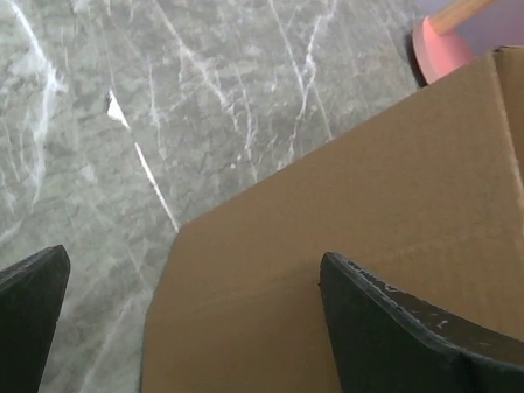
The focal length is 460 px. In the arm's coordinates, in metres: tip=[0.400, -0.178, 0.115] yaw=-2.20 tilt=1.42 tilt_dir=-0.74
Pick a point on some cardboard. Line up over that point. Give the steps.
Cardboard: at (433, 193)
Where the gripper would land: (80, 322)
Error right in the image ~ 0.046 m
Error up in the image ~ 0.014 m
Image right, in the arm's axes = (cos(yaw), sin(yaw)) = (cos(-2.20), sin(-2.20)) = (-0.589, -0.808)
Image up, in the arm's axes = (-sin(yaw), cos(yaw)) = (0.808, -0.589)
Move = error right * image right + error up * image up = 0.046 * (-0.589, -0.808) + 0.014 * (0.808, -0.589) = (-0.016, -0.045) m
Goal = tip + move = (0.400, -0.178) + (-0.016, -0.045) = (0.384, -0.223) m
Length of the move = sqrt((-0.016)**2 + (-0.045)**2) = 0.048 m
Lined up before the move (within 0.02 m)? 0.048 >= 0.02, so no
